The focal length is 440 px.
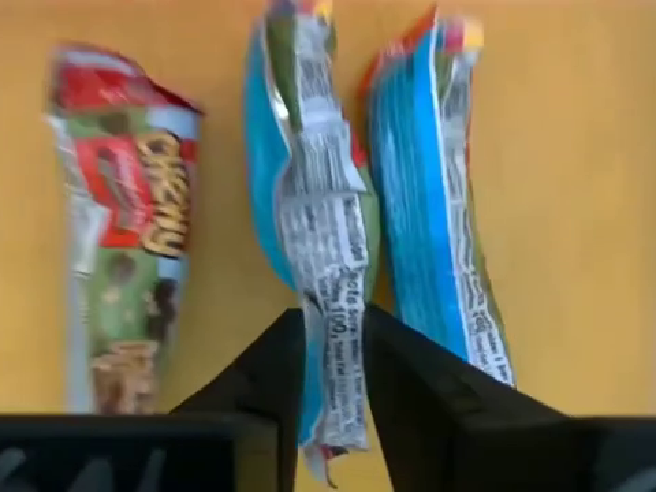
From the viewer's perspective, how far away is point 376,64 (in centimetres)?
12.2

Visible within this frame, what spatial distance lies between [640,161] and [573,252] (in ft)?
0.117

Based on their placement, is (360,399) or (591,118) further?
(591,118)

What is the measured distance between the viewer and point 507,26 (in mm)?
136

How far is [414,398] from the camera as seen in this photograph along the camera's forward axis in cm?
7.0

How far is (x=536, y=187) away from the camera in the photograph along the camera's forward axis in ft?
0.472

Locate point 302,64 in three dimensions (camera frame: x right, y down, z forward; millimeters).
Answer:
(-5, -37, 91)

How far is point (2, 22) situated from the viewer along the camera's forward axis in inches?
4.35

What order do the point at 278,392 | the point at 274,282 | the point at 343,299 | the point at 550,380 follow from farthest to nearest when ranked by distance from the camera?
the point at 550,380
the point at 274,282
the point at 343,299
the point at 278,392

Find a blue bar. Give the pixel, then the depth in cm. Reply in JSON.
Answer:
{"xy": [308, 205], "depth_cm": 9.4}

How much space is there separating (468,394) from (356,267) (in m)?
0.039

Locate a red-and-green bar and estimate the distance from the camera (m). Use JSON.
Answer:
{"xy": [123, 234], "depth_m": 0.104}

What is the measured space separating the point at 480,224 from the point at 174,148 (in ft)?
0.305

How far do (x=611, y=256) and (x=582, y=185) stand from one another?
0.026 m

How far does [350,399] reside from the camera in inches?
3.89

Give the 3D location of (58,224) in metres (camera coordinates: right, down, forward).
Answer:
(-0.076, -0.006, 0.118)

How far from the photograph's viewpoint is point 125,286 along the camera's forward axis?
0.347 feet

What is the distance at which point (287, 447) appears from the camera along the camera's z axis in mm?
69
